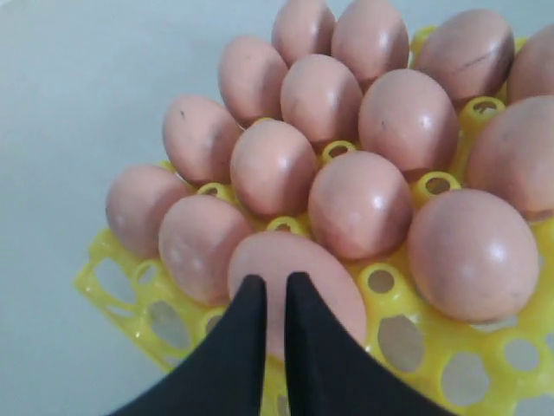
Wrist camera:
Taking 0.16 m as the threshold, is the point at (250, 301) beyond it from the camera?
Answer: no
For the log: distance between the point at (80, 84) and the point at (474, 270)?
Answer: ~0.393 m
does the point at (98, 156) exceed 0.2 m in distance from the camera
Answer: yes
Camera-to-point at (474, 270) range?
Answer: ~0.133 m
